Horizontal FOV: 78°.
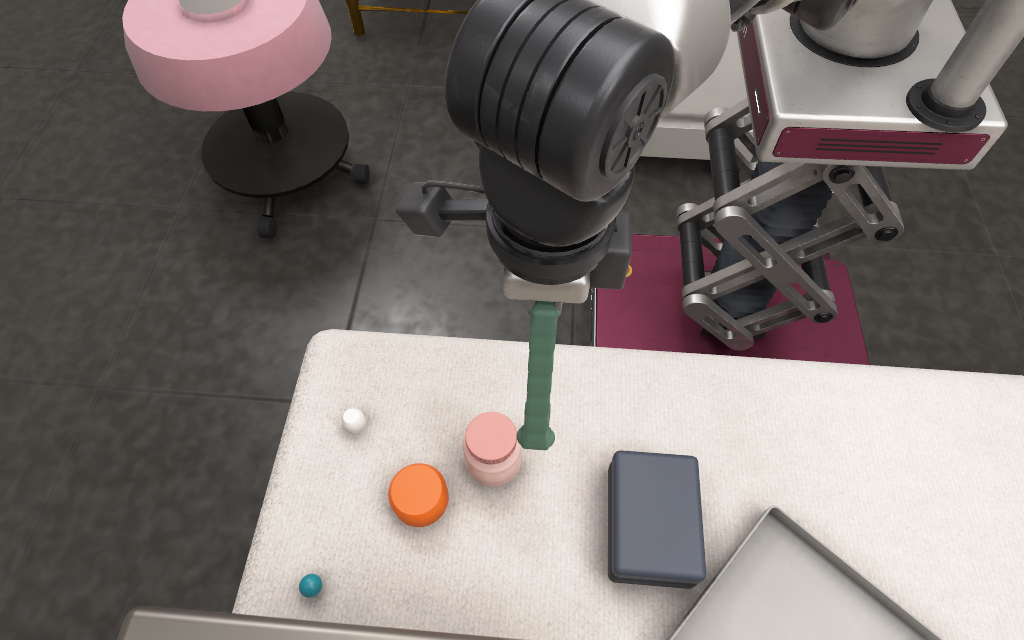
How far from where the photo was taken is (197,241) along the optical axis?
6.360 ft

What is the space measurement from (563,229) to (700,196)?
6.045ft

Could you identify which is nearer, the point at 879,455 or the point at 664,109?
the point at 664,109

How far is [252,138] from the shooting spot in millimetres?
1897

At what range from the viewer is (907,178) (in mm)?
2052

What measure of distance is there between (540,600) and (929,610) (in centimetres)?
43.9

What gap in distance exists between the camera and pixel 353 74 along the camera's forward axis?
7.658 ft

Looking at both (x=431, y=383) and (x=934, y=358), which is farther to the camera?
(x=934, y=358)

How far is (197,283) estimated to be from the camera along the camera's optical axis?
6.097 feet

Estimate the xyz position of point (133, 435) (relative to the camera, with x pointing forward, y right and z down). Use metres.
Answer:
(1.617, -0.959, 0.293)

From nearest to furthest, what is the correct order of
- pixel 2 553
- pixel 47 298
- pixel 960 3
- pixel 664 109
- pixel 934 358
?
pixel 664 109 < pixel 2 553 < pixel 934 358 < pixel 47 298 < pixel 960 3

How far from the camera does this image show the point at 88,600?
4.651ft

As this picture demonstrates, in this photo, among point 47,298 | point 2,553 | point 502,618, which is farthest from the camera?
point 47,298

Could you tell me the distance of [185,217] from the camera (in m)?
1.988

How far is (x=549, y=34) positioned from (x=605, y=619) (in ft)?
2.161

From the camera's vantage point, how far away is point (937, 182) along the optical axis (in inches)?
80.39

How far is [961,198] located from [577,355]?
1.781 metres

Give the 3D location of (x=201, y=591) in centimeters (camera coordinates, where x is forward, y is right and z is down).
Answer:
(142.6, -69.4, 60.6)

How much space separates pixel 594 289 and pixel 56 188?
1778 mm

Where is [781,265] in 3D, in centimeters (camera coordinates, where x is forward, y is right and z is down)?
(112.6, 47.5, -9.6)

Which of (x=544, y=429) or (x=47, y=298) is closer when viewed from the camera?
(x=544, y=429)

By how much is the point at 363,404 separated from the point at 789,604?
0.569 m

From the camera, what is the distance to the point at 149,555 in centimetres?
146.6
